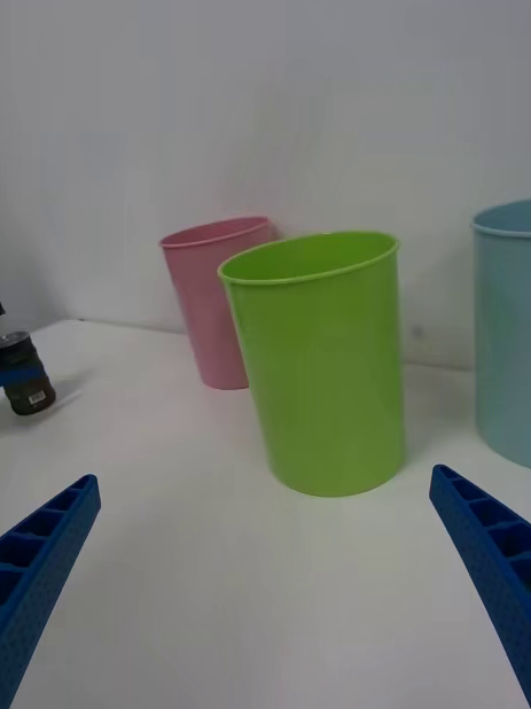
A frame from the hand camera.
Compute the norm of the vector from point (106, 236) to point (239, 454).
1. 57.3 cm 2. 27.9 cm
1.
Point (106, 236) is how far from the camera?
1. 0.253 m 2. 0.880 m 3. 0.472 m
2.
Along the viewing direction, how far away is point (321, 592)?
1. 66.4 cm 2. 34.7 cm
2.
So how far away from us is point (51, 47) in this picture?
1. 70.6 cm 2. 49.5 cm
1.
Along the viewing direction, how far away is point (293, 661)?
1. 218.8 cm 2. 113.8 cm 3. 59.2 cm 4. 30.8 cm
4.
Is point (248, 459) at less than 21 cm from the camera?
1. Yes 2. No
2.
